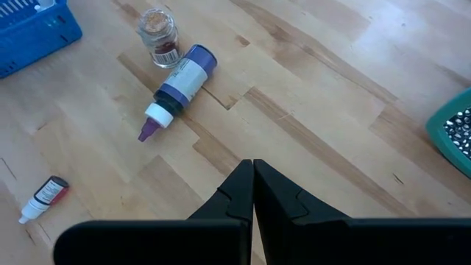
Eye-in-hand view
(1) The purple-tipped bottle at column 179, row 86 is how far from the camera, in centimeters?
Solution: About 24.8 cm from the camera.
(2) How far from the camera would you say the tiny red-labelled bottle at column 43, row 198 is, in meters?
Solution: Maybe 0.228 m.
